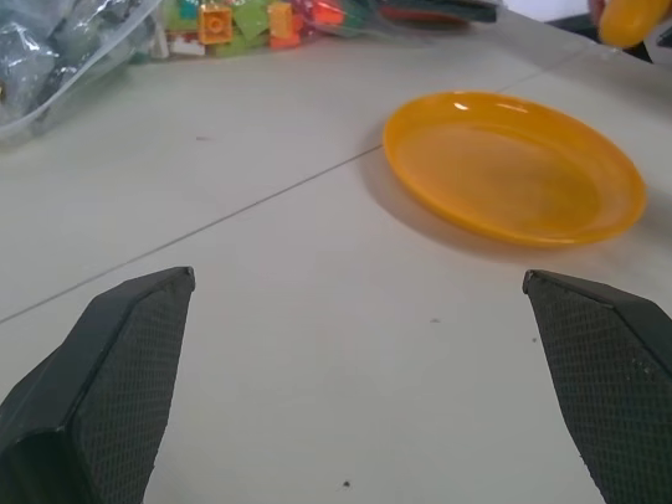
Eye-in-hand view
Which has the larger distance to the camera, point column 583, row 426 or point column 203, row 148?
Point column 203, row 148
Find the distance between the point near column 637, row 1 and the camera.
50.8 centimeters
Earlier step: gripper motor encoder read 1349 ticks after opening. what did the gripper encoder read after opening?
It read 1349 ticks.
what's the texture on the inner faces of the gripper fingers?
Fine grid of small bumps
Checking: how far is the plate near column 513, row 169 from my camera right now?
39.5 centimeters
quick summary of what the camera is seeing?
An open gripper faces a white tabletop with a round plastic dish on the right and clear bags of colourful items along the back.
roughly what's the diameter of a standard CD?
A standard CD is about 12 cm across.
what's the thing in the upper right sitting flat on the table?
It's a yellow-orange plastic plate.
